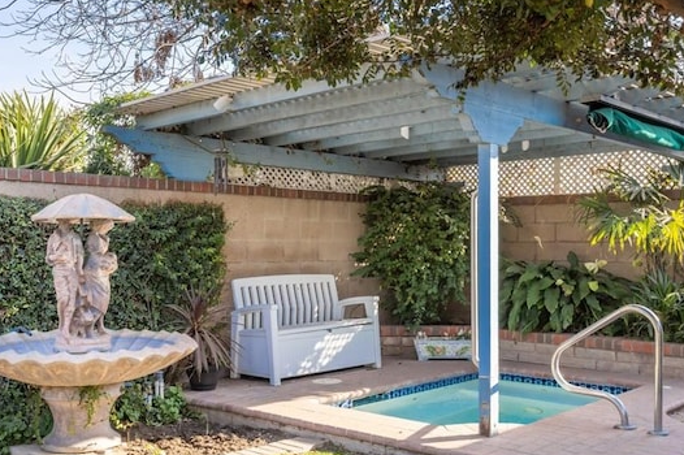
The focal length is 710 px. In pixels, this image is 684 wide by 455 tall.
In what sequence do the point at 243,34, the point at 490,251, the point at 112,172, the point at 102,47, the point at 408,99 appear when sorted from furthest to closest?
the point at 112,172 > the point at 408,99 > the point at 490,251 > the point at 102,47 > the point at 243,34

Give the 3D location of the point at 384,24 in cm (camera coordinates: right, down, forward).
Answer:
(26, -127, 449)

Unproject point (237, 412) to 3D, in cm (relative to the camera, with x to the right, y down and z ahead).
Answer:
(-88, 155, 596)

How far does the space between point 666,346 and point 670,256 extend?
1.28 m

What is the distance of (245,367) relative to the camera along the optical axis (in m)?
7.42

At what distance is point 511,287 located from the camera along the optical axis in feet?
28.6

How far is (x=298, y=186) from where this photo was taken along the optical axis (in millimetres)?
9632

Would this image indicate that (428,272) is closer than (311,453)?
No

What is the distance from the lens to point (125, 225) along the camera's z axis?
650cm

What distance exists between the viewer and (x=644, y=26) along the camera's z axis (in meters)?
3.93

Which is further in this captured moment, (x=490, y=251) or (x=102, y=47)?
(x=490, y=251)

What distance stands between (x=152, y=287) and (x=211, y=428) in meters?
1.53

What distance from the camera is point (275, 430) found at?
5.62 metres

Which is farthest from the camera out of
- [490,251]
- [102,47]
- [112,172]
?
[112,172]

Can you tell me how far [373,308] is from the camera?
8.11 m

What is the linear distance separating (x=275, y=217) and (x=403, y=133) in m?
1.88

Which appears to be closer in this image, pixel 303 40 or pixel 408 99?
pixel 303 40

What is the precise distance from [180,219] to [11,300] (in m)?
1.81

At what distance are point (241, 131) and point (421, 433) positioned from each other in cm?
460

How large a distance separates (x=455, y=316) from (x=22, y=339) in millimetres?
6084

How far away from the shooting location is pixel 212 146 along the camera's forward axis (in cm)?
832

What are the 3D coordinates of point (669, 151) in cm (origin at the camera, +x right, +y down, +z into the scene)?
(391, -91, 847)

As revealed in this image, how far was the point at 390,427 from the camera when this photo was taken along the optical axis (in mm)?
5222
